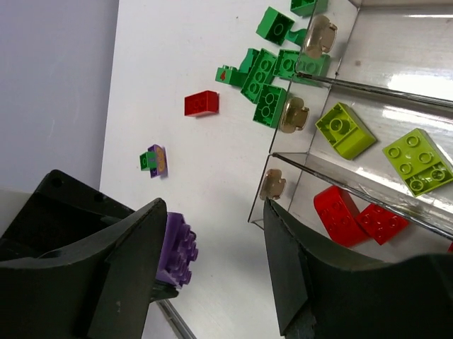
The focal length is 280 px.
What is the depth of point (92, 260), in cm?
7.0
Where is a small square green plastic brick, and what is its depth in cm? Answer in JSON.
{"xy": [414, 155], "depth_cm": 22.1}
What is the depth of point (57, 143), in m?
0.799
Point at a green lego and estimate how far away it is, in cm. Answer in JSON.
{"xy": [274, 26], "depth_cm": 32.3}
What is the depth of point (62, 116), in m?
0.782
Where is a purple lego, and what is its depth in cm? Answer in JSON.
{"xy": [180, 251], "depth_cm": 16.3}
